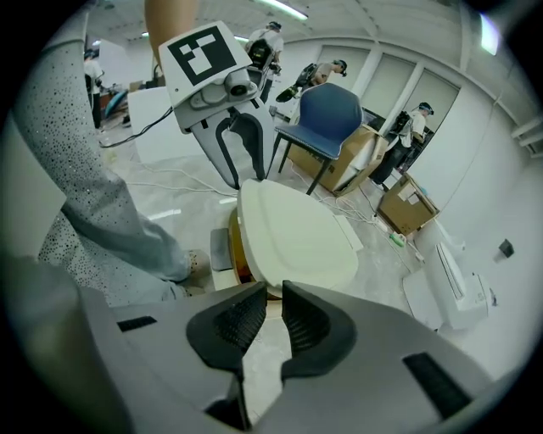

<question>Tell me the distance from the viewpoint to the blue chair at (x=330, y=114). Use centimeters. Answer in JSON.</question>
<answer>{"estimate_cm": 74}</answer>
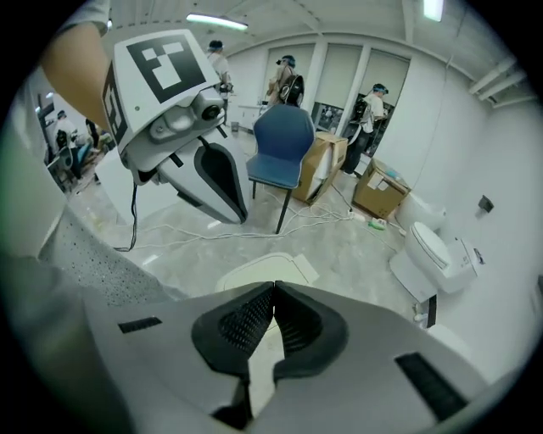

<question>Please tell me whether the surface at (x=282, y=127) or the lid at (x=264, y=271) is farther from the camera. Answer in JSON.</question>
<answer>{"estimate": "surface at (x=282, y=127)"}</answer>
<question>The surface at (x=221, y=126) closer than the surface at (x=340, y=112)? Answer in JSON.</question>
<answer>{"estimate": true}</answer>
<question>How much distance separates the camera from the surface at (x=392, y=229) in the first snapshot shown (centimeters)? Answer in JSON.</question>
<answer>{"estimate_cm": 121}</answer>
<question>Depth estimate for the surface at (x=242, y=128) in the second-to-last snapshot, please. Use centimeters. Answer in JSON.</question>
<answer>{"estimate_cm": 17}</answer>
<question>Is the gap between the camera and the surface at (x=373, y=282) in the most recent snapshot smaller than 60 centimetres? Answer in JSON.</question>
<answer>{"estimate": false}</answer>
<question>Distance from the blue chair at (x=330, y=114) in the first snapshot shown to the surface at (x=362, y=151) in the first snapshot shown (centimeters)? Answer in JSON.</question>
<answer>{"estimate_cm": 37}</answer>
